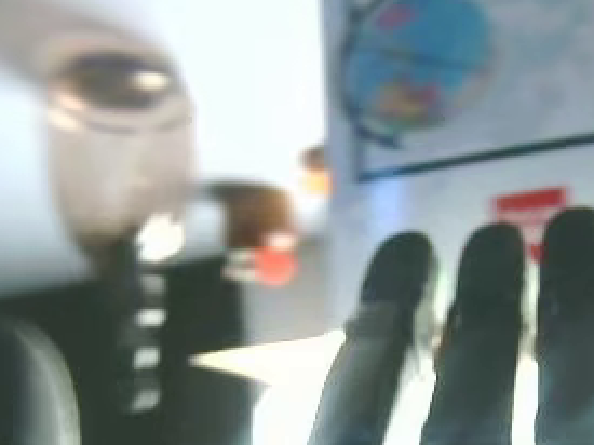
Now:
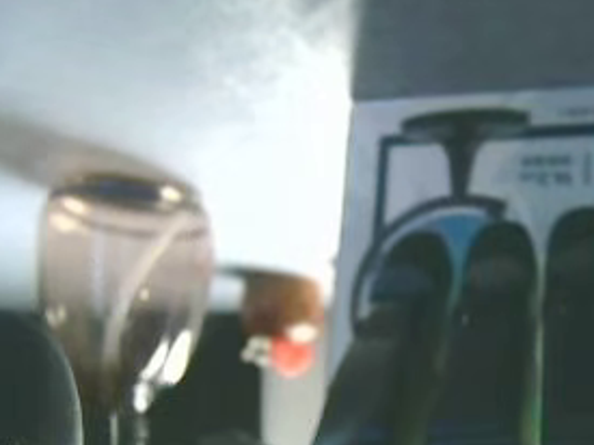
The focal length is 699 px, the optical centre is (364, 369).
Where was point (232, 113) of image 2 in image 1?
out of view
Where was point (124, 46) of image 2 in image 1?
out of view
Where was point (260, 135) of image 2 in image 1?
out of view
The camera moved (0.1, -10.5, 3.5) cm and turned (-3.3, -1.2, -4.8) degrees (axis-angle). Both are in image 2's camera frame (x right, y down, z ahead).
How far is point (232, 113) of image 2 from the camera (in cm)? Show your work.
In image 1: out of view, so can't triangulate
Estimated depth ≈ 24.6 cm
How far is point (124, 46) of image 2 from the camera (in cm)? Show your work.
In image 1: out of view, so can't triangulate
Estimated depth ≈ 21.3 cm
